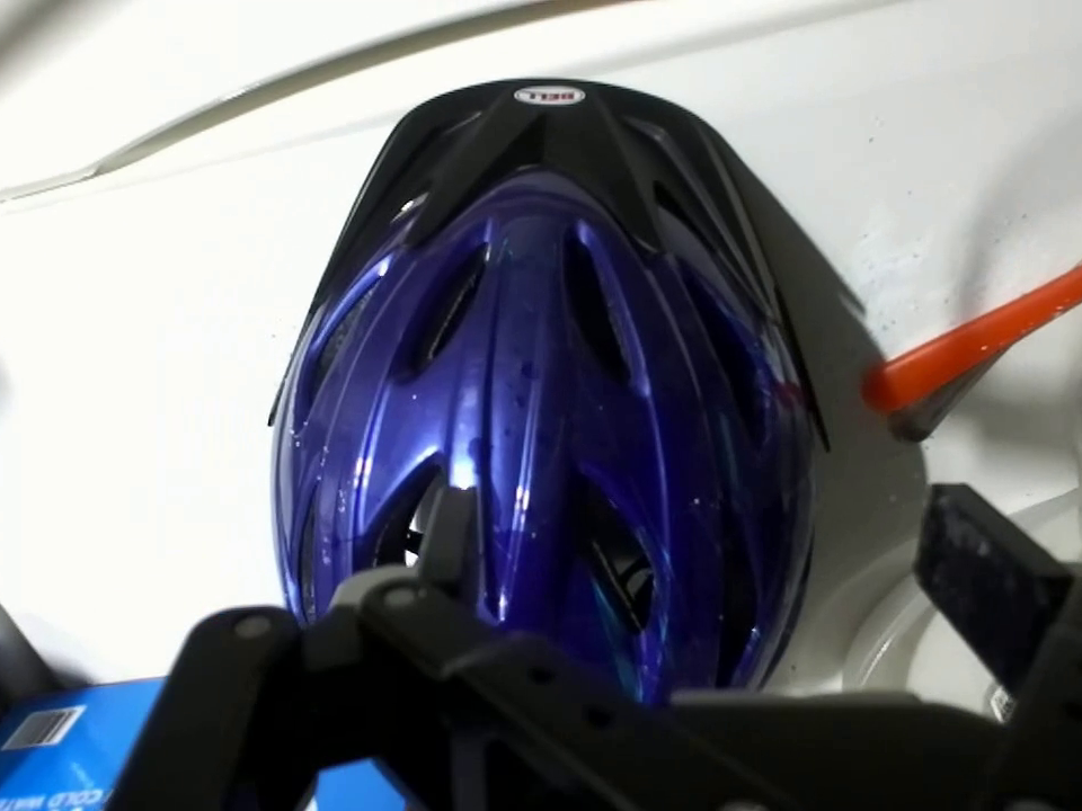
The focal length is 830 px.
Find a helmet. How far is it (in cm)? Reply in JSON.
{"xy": [541, 362], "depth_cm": 24.2}
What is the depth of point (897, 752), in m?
0.088
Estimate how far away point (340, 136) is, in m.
0.342
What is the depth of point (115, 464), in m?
0.427
